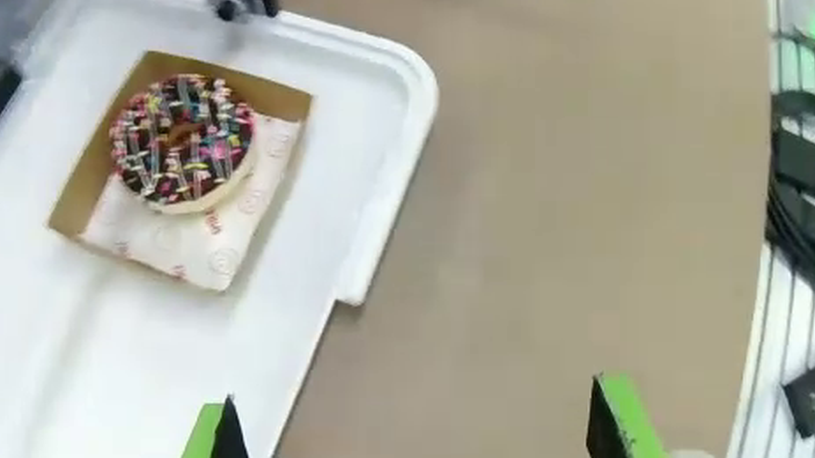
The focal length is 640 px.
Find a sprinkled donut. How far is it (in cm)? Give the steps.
Position in the image: (180, 134)
Edge pixels: (132, 190), (233, 95)
Span in pixels = √((233 − 132)² + (190 − 95)²) = 139 px
True span ≈ 8.7 cm
Distance from the camera = focal length × true span ÷ span in pixels = 640 × 8.7 ÷ 139 = 40.1 cm
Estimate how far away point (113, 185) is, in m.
0.400
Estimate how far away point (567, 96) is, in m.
0.446
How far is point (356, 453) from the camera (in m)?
0.346
